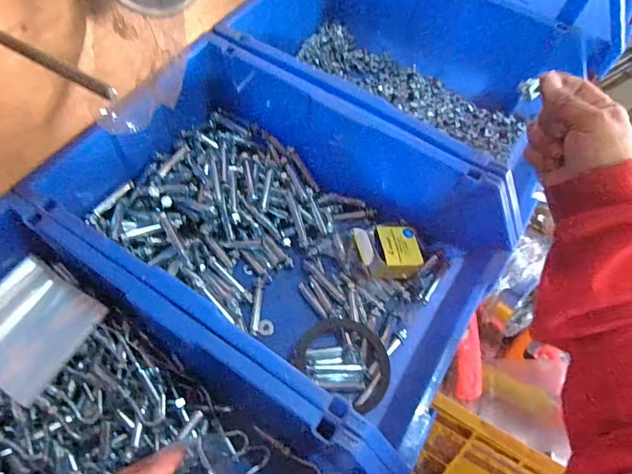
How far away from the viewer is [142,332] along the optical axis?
17.29 inches

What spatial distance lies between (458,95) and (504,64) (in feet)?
0.257

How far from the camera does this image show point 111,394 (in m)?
0.411

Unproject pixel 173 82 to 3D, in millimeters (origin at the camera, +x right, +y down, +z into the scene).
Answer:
(-134, -145, 394)

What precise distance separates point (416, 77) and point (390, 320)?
16.56 inches

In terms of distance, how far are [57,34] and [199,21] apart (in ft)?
0.596

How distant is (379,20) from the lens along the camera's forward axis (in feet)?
2.313

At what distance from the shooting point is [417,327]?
518mm

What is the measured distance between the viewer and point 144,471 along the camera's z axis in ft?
0.942

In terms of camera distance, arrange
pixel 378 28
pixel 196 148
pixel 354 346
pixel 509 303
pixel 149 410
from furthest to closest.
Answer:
pixel 378 28 > pixel 509 303 > pixel 196 148 > pixel 354 346 > pixel 149 410

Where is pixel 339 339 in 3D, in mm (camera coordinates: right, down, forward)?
(27, 120, 507)

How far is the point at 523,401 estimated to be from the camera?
640 millimetres

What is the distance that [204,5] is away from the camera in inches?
19.52

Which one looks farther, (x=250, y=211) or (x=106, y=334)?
(x=250, y=211)

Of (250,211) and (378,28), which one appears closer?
(250,211)

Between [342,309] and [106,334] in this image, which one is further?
[342,309]

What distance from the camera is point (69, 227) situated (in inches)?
15.11

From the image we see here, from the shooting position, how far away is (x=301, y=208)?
1.882 ft

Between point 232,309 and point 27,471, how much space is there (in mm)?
239

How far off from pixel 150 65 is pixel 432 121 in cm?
45.0

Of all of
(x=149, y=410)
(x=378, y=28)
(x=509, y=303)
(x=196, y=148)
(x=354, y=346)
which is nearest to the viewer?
(x=149, y=410)

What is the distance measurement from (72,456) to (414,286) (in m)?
0.414

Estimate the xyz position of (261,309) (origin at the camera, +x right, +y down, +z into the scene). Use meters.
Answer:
(-0.068, 0.089, 0.528)
